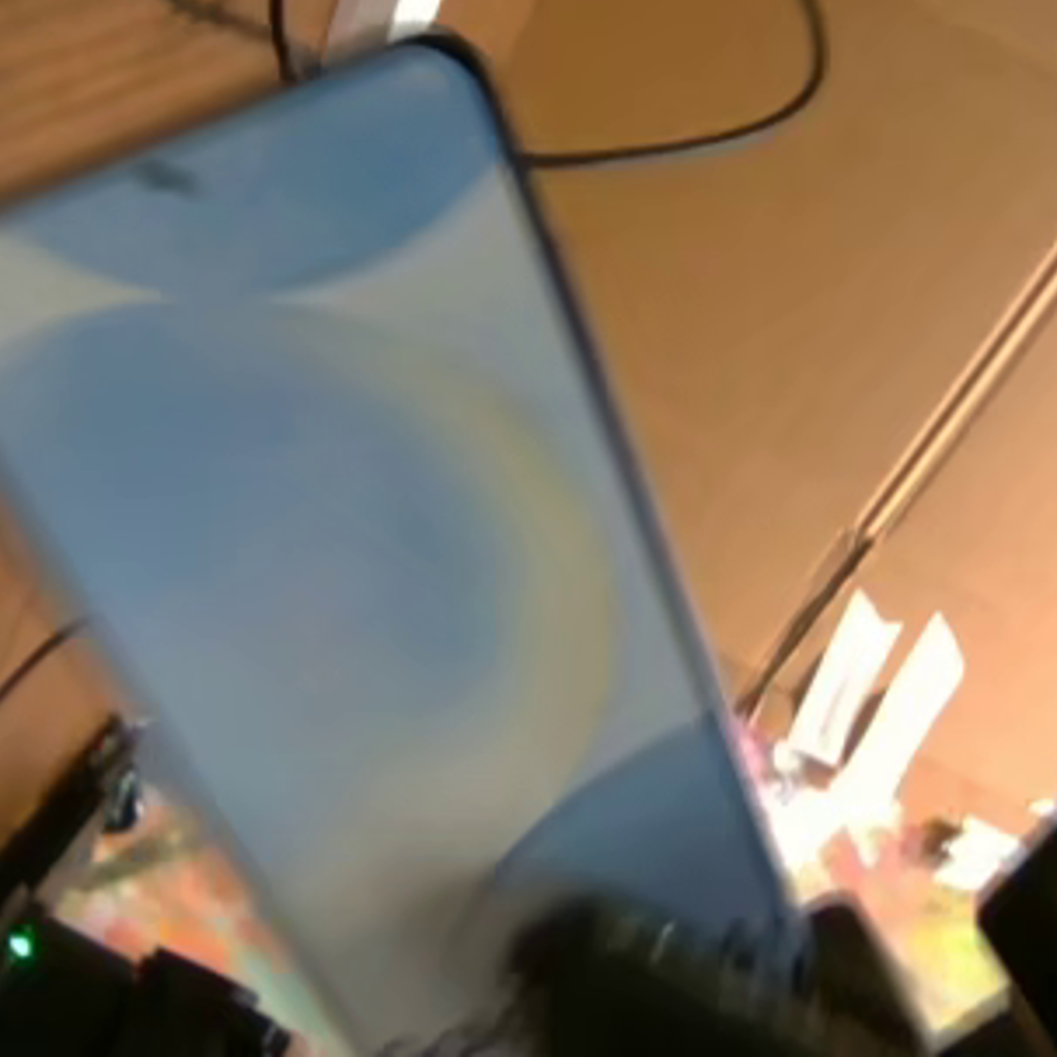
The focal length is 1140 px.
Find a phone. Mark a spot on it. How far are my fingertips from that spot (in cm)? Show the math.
Where the fingertips would meet: at (487, 832), depth ≈ 9.5 cm
Phone: at (242, 343), depth ≈ 13.9 cm
Ahead = object depth − fingertip depth = 13.9 − 9.5 = 4.4 cm
Right of the fingertips ≈ -3.0 cm
Down from the fingertips ≈ -4.4 cm
Total distance = √(ahead² + right² + down²) = √(4.4² + (-3.0)² + (-4.4)²) = 6.9 cm
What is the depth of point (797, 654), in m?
1.02
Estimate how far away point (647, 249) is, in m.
0.90
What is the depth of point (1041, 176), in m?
0.82
